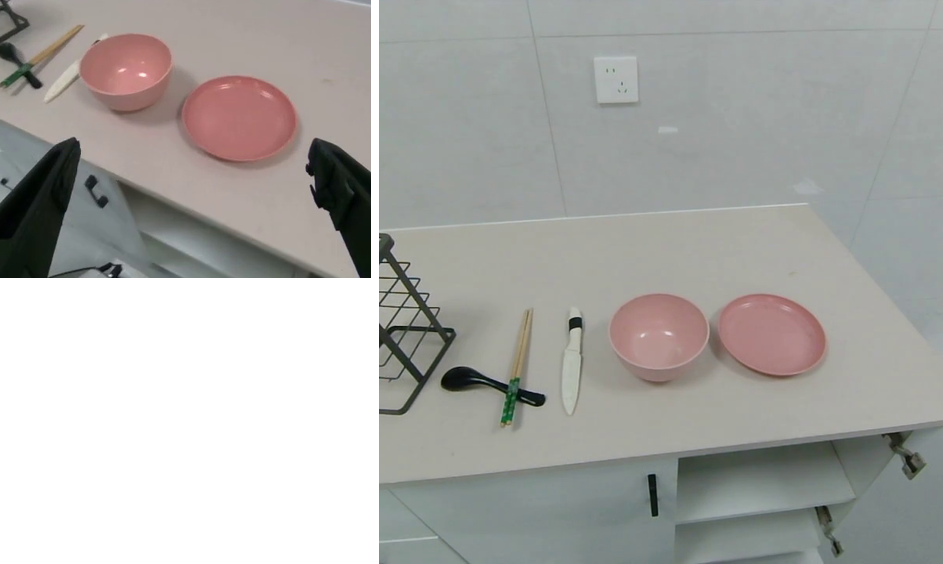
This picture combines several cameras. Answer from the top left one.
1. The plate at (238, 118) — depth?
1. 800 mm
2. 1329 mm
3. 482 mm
3
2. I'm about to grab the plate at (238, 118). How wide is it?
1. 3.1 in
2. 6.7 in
2
